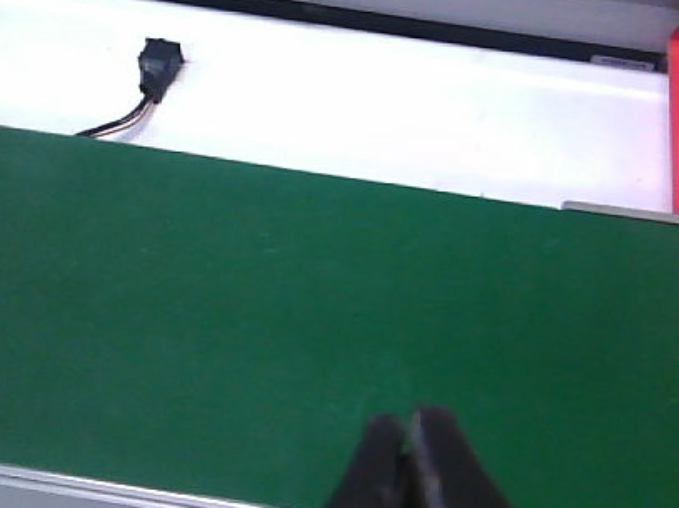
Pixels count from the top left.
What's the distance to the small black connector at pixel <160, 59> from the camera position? It's 48.2 centimeters away.
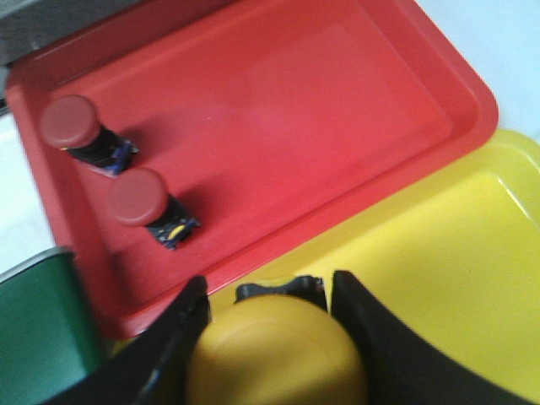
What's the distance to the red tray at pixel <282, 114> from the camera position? It's 35.0 centimeters away.
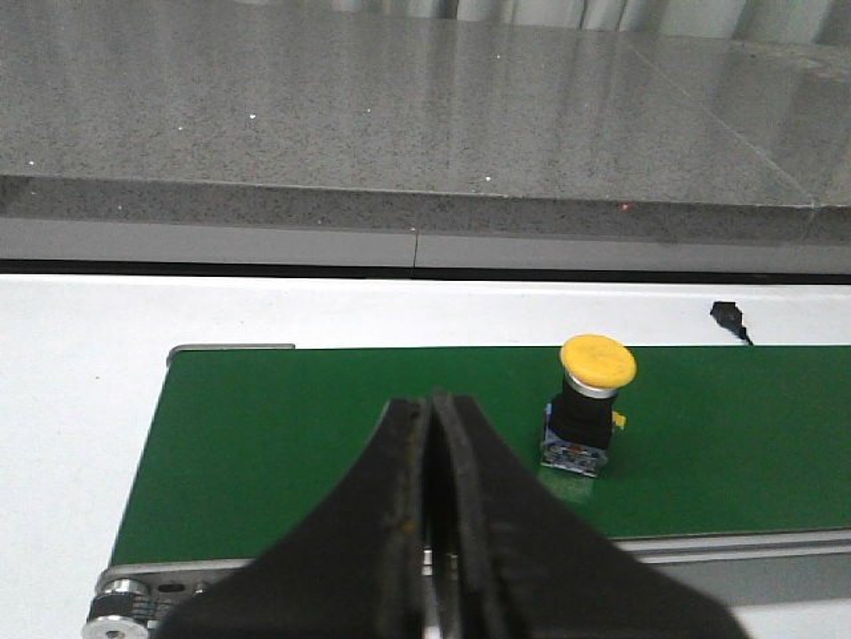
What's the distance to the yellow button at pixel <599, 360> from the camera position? It's 34.0 centimeters away.
